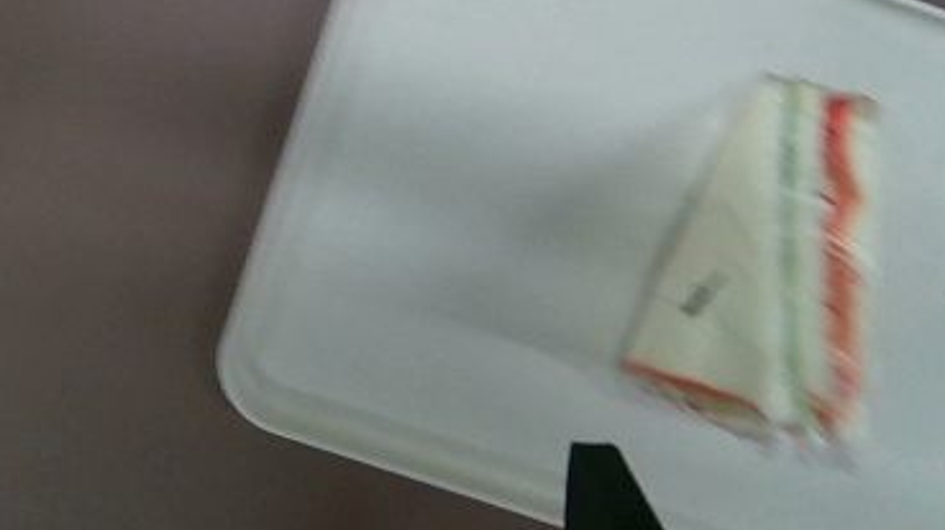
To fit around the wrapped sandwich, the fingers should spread 3.4 inches.
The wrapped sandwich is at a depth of 17.0 inches.
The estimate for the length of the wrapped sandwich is 6.3 inches.
